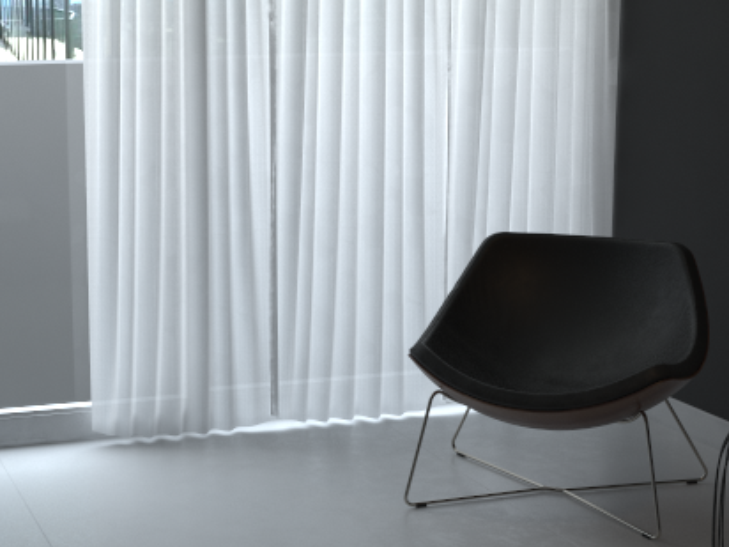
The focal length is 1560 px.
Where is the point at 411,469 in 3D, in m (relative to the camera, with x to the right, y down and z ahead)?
(0.13, 0.54, 4.37)

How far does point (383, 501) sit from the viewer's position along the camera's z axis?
175 inches

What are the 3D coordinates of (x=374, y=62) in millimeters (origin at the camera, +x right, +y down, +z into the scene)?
(28, -677, 5064)

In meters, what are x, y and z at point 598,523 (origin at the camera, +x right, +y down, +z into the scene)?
(0.62, 0.67, 4.31)

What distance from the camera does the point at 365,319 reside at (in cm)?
523

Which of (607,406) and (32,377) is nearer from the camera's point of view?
(607,406)

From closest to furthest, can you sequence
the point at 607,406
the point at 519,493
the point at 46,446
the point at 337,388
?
the point at 607,406 → the point at 519,493 → the point at 46,446 → the point at 337,388

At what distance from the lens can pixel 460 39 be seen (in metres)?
5.22

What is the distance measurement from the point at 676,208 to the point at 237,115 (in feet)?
4.71

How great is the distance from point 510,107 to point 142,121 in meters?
1.24

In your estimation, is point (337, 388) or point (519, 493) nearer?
point (519, 493)

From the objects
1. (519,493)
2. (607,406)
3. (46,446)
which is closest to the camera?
(607,406)

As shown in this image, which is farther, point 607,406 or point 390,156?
point 390,156

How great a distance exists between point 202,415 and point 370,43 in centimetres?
131

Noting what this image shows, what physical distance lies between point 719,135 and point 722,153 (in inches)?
2.2

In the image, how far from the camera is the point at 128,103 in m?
4.78

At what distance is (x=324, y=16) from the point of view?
5014mm

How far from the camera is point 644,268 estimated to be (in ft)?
15.4

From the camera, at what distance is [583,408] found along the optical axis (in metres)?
4.11

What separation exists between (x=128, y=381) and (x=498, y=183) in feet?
4.63

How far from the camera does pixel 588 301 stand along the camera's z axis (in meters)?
4.76

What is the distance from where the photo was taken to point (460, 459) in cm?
486

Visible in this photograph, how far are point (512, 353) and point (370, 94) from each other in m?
1.00
